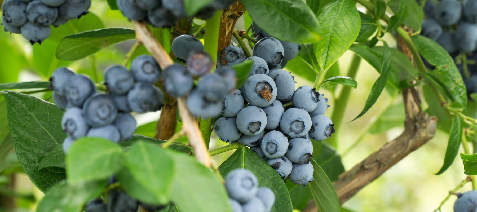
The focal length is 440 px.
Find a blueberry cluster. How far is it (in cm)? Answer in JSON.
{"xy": [107, 103], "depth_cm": 18.2}
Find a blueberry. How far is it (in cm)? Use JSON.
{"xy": [145, 98], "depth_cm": 17.9}
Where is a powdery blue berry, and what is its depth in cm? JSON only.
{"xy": [241, 185], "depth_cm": 17.6}
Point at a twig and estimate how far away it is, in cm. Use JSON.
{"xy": [181, 101], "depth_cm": 17.6}
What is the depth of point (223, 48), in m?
0.267
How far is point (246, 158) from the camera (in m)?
0.263
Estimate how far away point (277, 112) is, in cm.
26.1
